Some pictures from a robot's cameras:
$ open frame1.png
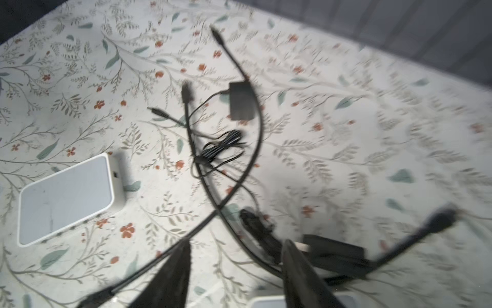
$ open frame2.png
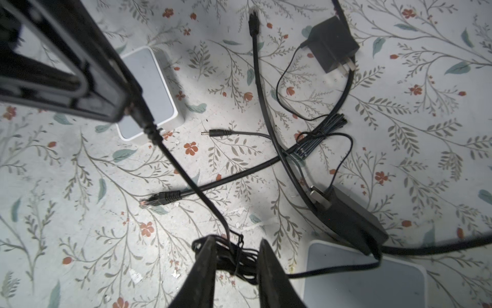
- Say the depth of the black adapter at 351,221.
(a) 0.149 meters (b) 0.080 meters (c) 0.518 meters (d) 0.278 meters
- a
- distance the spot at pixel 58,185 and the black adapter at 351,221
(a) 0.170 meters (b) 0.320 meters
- b
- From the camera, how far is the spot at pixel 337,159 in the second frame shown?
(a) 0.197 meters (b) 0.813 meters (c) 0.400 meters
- a
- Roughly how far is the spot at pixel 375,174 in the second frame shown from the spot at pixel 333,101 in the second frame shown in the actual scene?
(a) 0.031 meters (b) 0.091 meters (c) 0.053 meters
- b
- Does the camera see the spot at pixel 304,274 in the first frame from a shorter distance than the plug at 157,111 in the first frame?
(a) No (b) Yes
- b
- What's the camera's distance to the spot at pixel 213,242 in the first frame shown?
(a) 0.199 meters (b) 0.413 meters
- a
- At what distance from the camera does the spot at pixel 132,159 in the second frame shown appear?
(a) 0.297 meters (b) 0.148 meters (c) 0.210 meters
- c
